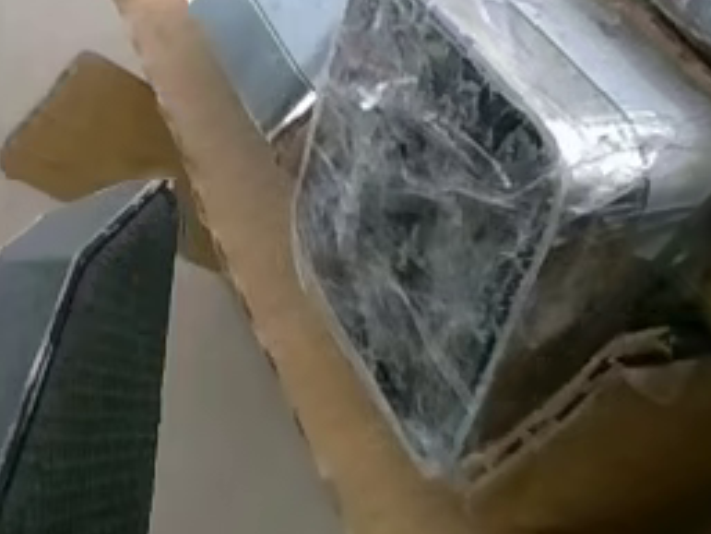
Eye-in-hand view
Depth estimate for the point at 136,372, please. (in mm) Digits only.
96

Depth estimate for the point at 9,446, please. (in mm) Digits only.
63

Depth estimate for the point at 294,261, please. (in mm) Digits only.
139

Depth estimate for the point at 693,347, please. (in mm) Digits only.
97

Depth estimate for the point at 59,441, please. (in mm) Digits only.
69

